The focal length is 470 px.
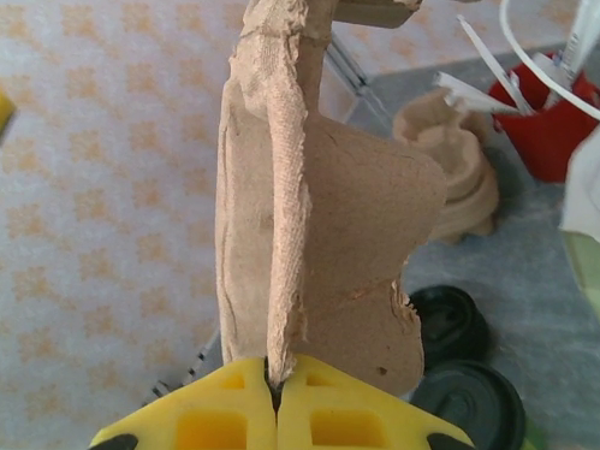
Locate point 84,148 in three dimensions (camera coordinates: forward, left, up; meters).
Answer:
(0.705, 0.333, 0.118)

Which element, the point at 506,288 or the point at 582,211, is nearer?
the point at 582,211

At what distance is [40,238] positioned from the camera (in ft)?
2.24

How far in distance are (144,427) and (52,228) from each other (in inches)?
28.22

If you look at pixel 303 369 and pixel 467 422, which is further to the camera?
pixel 467 422

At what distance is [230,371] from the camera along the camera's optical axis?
0.275 feet

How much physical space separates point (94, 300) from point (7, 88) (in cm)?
34.2

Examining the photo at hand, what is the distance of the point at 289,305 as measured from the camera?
0.262ft

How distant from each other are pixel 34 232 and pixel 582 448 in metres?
0.70

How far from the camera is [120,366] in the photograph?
0.78m

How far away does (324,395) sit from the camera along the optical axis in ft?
0.25

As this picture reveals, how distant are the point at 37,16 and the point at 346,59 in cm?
58.4

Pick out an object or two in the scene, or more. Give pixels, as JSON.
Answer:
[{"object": "brown pulp cup carrier", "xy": [310, 195]}]

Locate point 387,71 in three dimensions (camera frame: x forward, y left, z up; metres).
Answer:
(0.962, -0.180, 0.316)

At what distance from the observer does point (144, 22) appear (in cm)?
73.7

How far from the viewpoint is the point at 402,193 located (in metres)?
0.11

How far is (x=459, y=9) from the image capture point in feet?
2.46

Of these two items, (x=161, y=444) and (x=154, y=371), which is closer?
(x=161, y=444)
